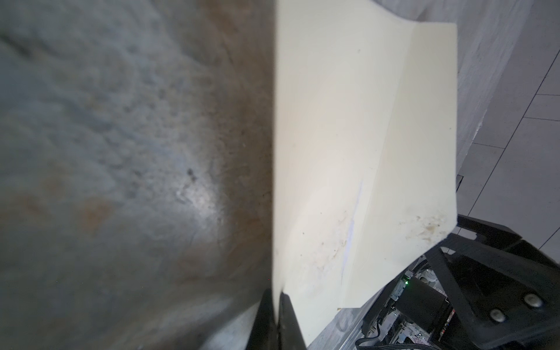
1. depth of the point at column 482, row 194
46.5 cm
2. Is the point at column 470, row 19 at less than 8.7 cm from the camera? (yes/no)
no
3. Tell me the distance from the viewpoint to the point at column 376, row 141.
10.8 cm
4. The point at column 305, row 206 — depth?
8.8 cm
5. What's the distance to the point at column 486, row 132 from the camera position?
41.3 cm
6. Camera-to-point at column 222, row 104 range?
5.0 cm
